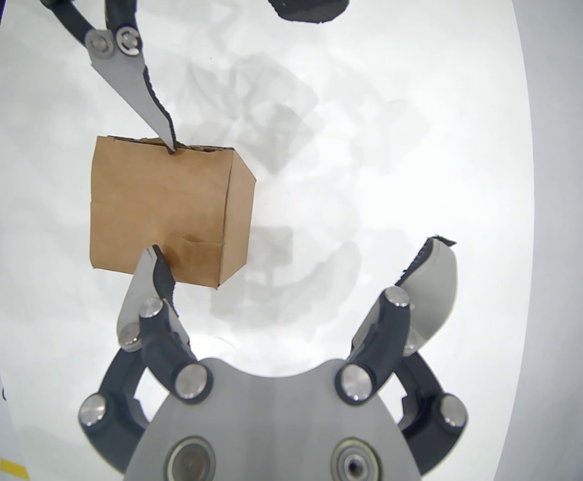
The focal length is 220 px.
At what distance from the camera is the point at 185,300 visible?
21.2cm

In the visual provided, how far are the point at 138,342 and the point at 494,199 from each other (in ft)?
0.91

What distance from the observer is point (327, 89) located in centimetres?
19.5

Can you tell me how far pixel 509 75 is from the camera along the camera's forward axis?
0.18 meters

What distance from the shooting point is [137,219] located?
0.12m

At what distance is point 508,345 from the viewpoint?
0.19 m

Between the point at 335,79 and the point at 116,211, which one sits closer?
the point at 116,211

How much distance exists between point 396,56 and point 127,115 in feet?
0.85

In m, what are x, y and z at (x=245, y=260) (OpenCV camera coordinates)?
(-0.033, 0.024, 0.197)

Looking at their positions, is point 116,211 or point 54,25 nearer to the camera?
point 116,211

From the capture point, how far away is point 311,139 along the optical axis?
19.8 cm

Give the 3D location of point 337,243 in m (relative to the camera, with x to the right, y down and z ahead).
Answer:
(0.051, 0.009, 0.201)

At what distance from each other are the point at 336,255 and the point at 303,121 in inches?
4.95

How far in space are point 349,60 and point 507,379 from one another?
13.50 inches

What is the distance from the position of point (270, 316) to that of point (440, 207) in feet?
0.61

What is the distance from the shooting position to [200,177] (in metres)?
0.12

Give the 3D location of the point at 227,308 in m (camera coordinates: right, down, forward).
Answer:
(-0.052, 0.071, 0.210)

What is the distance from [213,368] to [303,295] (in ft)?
0.49

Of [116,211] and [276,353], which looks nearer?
[116,211]

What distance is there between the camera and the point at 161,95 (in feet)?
0.67

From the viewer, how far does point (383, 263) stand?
7.83 inches
